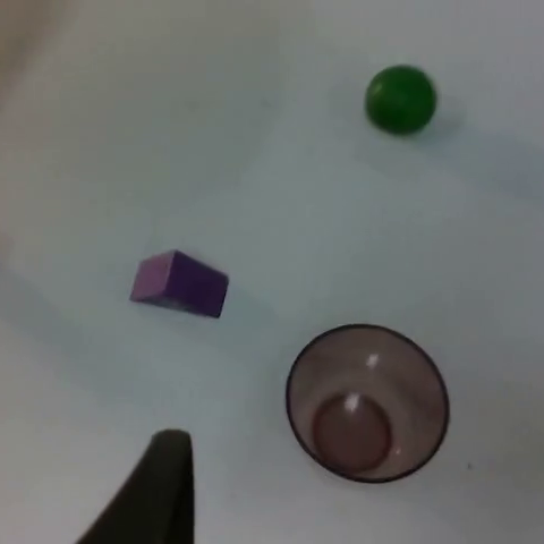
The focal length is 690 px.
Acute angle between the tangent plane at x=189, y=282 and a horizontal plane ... 47°
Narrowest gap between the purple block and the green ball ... 5.4 inches
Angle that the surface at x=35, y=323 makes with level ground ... 0°
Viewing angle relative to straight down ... 23°
